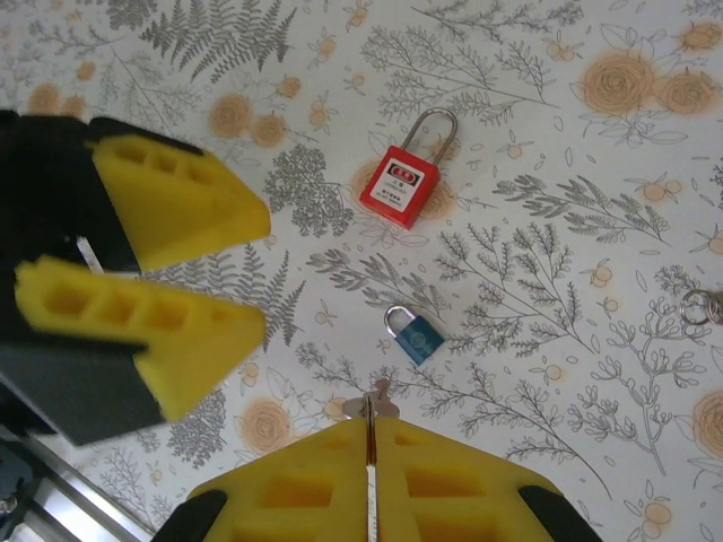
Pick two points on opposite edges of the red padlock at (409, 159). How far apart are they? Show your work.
Actual size ~ 4.0 cm
Edges: (390, 148), (439, 177)
Size in the image = sqrt((439 - 390)**2 + (177 - 148)**2) = 57 px
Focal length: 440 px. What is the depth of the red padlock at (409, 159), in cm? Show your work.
Distance from the camera = focal length * actual size / size in the image = 440 * 4.0 / 57 = 30.9 cm
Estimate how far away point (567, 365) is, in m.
0.274
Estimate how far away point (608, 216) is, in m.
0.280
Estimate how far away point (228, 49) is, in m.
0.379
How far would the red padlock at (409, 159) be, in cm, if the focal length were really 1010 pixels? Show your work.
Distance from the camera = focal length * actual size / size in the image = 1010 * 4.0 / 57 = 70.9 cm
